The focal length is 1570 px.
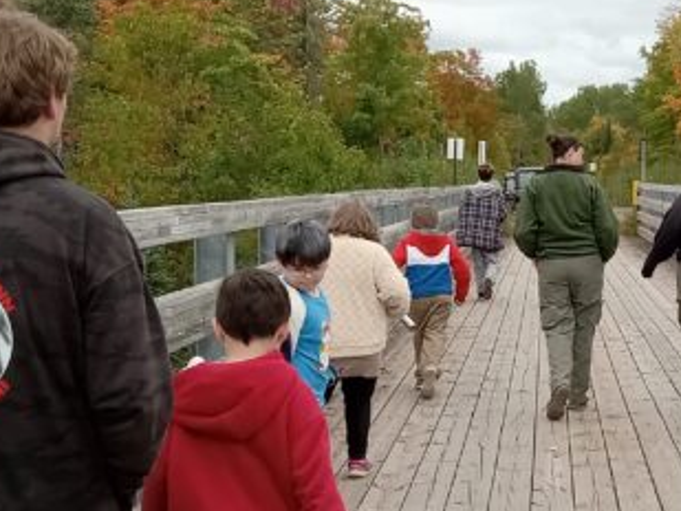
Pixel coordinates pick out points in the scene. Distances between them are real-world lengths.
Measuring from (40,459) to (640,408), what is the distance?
736 cm

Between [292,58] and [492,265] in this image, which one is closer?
[492,265]

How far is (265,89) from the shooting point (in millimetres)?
30306

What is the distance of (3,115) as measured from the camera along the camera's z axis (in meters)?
2.85

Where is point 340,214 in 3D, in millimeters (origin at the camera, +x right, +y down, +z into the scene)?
(6, -201, 7822)

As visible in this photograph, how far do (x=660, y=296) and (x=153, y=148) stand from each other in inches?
597

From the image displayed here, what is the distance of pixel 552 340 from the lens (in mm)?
9649

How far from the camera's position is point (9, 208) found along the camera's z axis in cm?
276

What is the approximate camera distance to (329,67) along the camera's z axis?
60.9m

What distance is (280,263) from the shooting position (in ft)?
19.3

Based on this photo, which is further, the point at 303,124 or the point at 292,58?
the point at 292,58

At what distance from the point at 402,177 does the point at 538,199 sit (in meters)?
25.6

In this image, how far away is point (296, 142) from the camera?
26242mm

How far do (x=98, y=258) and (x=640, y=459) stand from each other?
18.4 feet

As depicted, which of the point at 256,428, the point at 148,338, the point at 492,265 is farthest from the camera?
the point at 492,265

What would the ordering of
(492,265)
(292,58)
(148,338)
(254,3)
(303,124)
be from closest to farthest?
(148,338), (492,265), (303,124), (254,3), (292,58)

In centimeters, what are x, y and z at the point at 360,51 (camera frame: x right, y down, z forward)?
(81, -786, 6116)

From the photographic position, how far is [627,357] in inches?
489

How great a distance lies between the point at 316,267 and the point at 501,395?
5.02m

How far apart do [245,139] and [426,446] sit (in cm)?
1872

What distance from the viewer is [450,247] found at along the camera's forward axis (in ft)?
34.4

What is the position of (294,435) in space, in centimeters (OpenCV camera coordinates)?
(-10, 40, 350)

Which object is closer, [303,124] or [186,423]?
[186,423]
